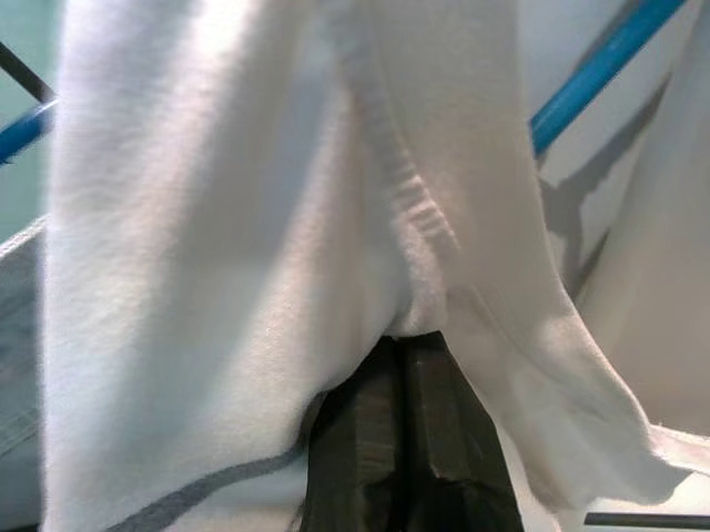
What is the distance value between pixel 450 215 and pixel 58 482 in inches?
2.66

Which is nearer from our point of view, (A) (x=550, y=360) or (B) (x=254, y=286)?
(B) (x=254, y=286)

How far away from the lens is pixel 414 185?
0.218 feet

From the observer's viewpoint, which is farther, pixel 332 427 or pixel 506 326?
pixel 506 326

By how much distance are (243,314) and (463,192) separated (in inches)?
1.47

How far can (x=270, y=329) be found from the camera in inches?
2.44

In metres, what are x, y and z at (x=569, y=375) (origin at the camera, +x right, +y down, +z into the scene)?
(0.047, 0.024, 0.098)

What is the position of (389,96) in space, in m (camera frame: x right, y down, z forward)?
(0.005, -0.023, 0.062)

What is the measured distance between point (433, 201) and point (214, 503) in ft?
0.204

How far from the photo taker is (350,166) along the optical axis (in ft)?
0.202

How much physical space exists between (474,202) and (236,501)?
64 millimetres

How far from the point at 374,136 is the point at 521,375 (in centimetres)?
7.3

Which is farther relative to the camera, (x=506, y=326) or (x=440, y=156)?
(x=506, y=326)

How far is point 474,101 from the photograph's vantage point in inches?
2.54

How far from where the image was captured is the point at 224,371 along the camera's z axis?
6.4cm

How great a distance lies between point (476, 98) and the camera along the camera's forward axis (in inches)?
2.53

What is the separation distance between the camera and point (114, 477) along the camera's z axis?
6.3cm

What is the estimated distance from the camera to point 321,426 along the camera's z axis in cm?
6.6

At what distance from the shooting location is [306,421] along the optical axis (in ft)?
0.224

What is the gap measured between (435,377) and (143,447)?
0.144 feet

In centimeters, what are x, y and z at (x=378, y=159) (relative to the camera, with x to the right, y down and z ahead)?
(0.3, -1.5, 6.4)
